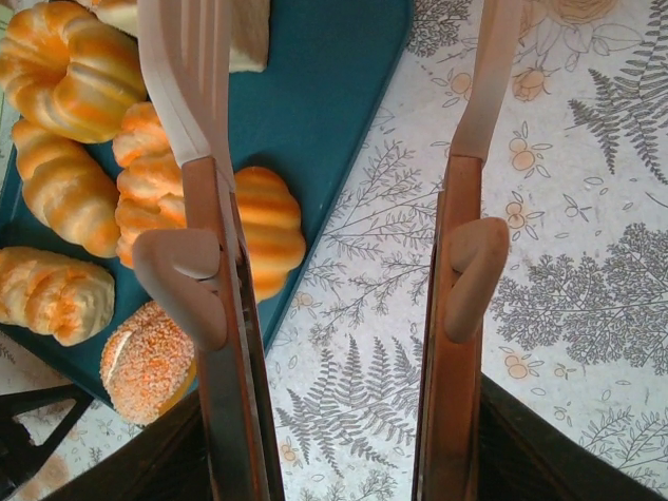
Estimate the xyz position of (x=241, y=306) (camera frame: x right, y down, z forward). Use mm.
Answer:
(-18, 11, 82)

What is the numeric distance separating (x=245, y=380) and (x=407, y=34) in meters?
0.25

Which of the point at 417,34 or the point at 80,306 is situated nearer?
the point at 417,34

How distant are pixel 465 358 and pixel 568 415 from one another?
238mm

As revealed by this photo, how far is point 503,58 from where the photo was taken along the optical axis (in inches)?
3.65

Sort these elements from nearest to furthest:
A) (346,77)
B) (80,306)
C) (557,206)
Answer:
(557,206), (346,77), (80,306)

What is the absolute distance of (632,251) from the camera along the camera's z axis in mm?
237

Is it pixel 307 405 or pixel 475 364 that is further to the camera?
pixel 307 405

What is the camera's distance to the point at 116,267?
33.2cm

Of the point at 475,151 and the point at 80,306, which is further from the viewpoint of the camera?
the point at 80,306

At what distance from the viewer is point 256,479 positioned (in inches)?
2.79

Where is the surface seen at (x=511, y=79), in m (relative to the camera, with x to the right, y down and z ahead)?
(0.106, -0.102, 0.244)

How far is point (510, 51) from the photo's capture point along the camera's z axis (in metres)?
0.09

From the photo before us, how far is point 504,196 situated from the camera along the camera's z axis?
25.3 cm

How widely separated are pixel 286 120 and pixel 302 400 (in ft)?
0.66

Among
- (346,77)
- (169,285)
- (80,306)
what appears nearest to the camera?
(169,285)

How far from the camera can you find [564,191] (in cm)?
24.3

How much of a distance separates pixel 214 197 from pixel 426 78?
8.39 inches

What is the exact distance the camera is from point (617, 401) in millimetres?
247

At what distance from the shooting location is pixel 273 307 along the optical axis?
11.76 inches

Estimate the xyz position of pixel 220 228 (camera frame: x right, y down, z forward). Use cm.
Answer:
(-2.3, -0.5, 8.5)

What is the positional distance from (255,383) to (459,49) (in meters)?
0.24

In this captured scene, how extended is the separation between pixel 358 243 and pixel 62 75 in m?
0.23
